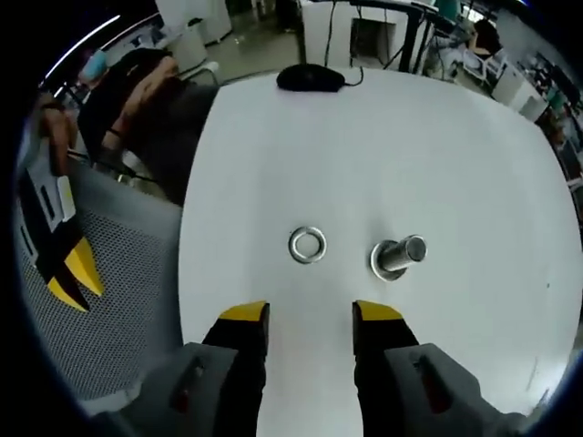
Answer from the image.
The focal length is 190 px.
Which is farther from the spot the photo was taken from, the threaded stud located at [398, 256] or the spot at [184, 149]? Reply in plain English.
The spot at [184, 149] is further away.
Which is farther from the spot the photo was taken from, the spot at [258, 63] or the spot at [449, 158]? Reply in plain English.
The spot at [258, 63] is further away.
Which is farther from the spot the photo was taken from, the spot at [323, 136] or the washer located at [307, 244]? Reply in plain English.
The spot at [323, 136] is further away.
